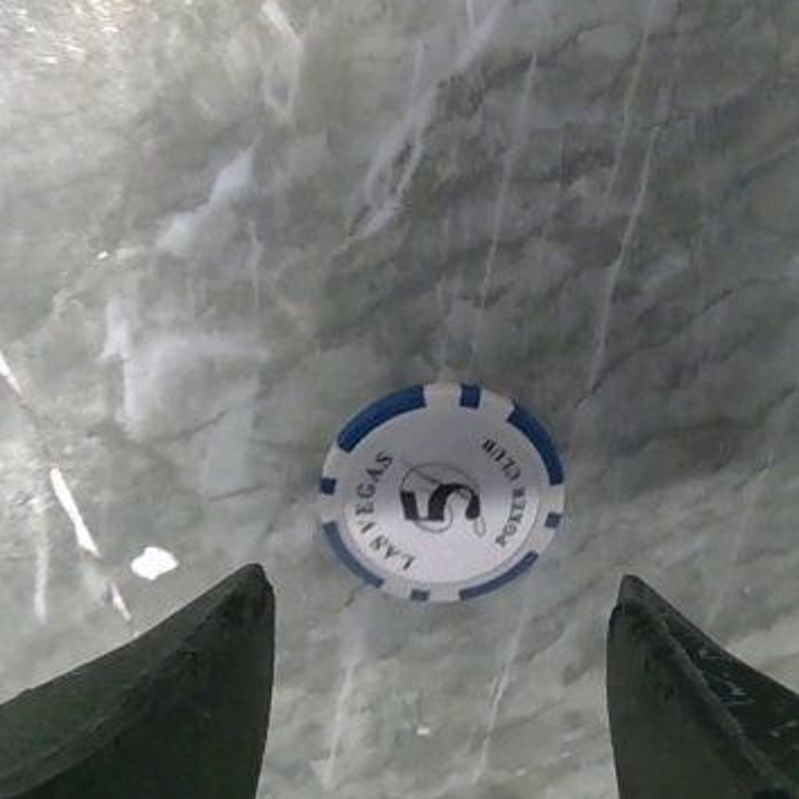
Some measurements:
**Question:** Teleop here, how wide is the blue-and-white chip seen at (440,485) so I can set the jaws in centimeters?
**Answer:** 4.0

